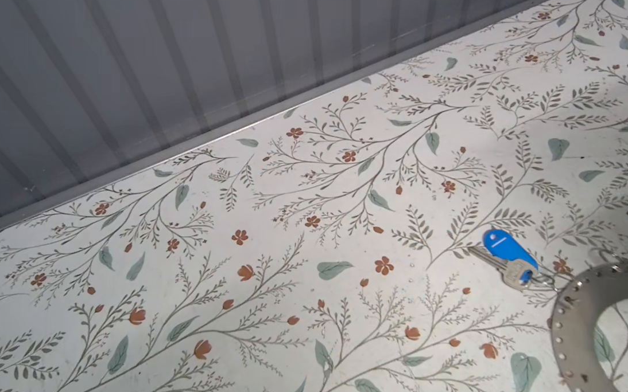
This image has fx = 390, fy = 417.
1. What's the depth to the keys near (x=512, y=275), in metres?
Approximately 0.333m.
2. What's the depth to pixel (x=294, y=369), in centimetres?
Approximately 30.1cm.
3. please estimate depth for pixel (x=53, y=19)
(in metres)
Approximately 0.363m.
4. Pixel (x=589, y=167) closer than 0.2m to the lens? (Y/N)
N.
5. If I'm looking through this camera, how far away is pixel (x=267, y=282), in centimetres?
Approximately 35.0cm.
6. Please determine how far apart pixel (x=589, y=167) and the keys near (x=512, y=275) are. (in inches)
Approximately 5.7in.
